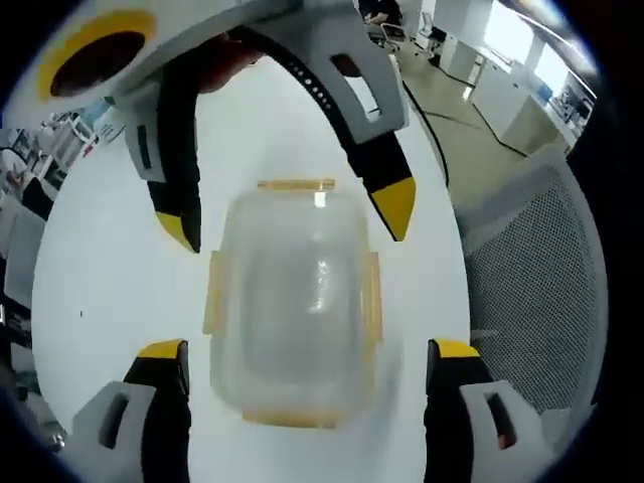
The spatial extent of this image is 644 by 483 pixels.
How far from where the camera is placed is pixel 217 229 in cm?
23.6

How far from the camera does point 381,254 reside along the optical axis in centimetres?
21.9

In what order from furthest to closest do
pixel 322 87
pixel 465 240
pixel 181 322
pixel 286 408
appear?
pixel 465 240, pixel 181 322, pixel 286 408, pixel 322 87

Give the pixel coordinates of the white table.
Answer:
[91,291]

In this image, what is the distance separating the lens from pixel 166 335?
188 mm

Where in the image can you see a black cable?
(450,120)

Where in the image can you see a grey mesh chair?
(533,261)

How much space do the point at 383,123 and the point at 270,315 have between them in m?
0.19

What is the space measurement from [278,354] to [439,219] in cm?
23.7

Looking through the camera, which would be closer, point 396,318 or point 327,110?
point 327,110

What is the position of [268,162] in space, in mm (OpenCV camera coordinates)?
(-70, -112, 273)

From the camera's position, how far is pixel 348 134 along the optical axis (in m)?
0.07

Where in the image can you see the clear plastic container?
[292,303]

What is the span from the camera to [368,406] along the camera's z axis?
161mm

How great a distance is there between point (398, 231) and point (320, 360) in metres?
0.14

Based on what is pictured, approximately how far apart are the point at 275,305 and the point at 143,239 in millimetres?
228

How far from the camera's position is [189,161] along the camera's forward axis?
9.2 cm

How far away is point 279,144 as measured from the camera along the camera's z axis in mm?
287

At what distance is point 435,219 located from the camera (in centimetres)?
23.3

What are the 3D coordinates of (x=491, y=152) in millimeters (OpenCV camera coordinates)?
(1601, -848, 1350)

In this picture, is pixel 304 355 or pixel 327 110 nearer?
pixel 327 110
